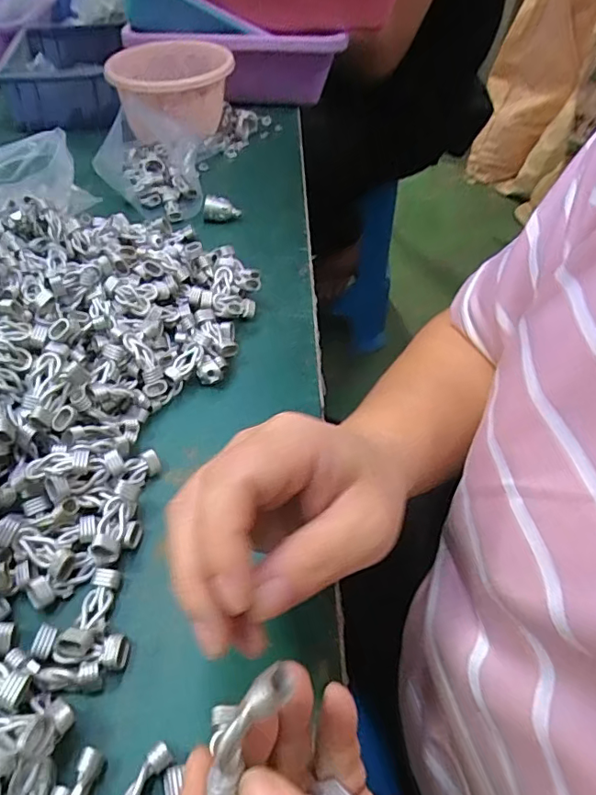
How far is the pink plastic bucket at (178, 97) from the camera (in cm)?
57.7
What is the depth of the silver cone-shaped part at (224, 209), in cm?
51.3
